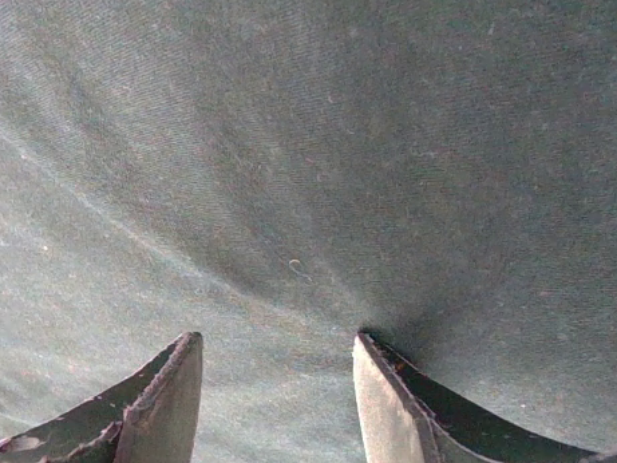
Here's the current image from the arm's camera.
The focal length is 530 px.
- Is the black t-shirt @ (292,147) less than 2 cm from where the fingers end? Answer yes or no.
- no
